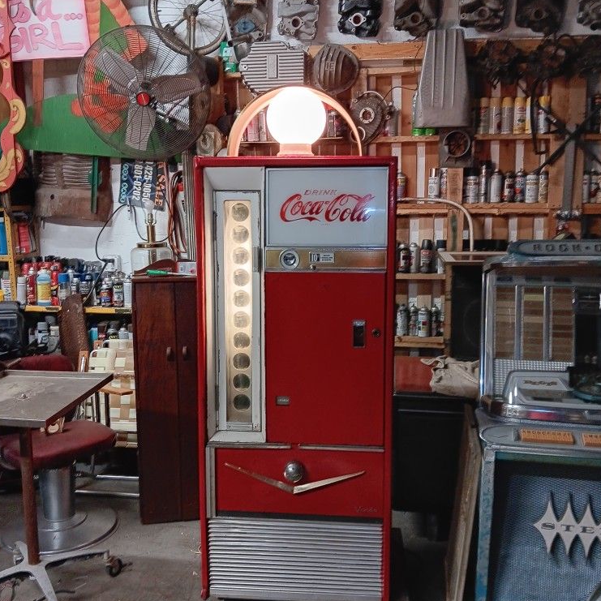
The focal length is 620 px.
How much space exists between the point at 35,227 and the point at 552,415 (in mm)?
4074

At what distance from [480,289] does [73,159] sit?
308 cm

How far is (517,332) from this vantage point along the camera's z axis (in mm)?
2423

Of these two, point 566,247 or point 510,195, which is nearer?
point 566,247

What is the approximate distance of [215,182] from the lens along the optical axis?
8.06ft

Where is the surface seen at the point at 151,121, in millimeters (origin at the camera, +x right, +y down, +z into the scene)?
(-935, -1123, 3902)

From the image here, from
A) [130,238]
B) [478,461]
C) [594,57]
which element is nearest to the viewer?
[478,461]

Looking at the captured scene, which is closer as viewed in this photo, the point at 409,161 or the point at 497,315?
the point at 497,315

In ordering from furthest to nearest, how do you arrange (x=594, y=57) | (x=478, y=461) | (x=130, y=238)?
(x=130, y=238), (x=594, y=57), (x=478, y=461)

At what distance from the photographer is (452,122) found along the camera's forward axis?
3981 mm

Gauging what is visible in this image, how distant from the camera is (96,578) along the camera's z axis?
3024mm

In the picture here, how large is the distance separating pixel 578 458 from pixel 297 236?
1263 millimetres

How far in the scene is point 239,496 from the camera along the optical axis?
2.58m

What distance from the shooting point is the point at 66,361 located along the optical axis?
3669 mm

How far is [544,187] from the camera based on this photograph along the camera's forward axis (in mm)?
4137

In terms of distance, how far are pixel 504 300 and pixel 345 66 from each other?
2351mm

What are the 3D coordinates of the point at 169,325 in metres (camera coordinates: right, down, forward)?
(-0.72, 0.14, 3.41)

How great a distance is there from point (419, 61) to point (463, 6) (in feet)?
1.39

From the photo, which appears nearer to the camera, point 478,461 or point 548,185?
point 478,461

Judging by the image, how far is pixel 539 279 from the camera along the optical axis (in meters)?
2.39

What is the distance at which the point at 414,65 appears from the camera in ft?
13.9

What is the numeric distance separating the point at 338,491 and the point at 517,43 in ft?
10.3

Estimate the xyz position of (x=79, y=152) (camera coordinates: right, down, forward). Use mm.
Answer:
(-1579, -1062, 4458)
